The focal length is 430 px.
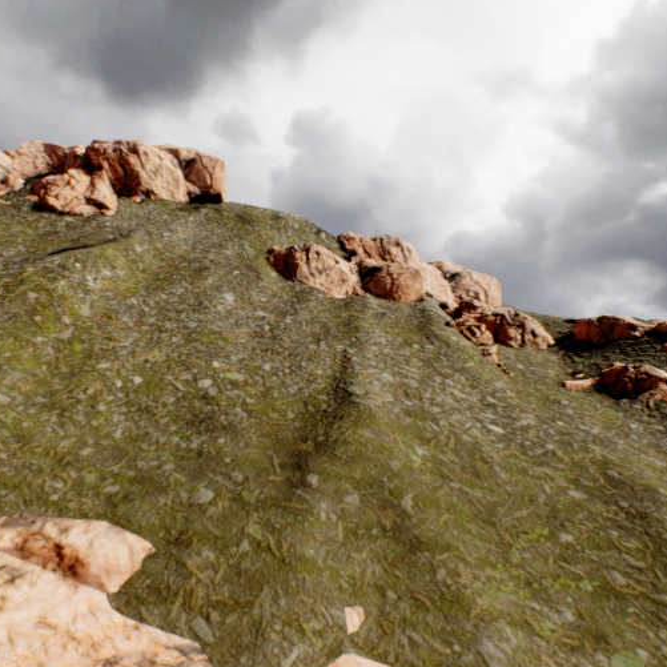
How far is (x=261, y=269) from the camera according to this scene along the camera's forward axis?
63181mm

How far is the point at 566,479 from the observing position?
104 feet

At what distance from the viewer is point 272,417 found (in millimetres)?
33175

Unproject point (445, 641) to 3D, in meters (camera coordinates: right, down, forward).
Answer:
(4.64, 12.97, 19.03)

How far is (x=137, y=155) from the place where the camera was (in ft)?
246

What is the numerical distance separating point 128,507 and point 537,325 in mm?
54093

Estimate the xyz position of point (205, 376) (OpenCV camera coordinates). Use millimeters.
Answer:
(-11512, 3732, 37489)

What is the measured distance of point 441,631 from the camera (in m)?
19.4

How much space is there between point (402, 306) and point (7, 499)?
47.4m

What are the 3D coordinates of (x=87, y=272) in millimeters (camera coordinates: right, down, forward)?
(-27499, -6875, 45281)

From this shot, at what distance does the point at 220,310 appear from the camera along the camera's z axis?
4877cm

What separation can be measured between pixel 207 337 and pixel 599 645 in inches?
1433

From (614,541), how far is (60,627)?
28070 mm

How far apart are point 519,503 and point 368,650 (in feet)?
48.3

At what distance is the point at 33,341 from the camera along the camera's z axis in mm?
34382

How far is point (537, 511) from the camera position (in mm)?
27928

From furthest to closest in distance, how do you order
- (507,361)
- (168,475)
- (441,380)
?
(507,361)
(441,380)
(168,475)

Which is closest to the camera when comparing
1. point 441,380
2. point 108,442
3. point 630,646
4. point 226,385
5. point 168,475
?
point 630,646

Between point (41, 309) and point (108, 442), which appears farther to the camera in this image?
point (41, 309)

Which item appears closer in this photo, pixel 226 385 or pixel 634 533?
pixel 634 533

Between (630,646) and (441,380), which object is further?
(441,380)

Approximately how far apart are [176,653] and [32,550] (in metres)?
7.98

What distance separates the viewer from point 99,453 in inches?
1076
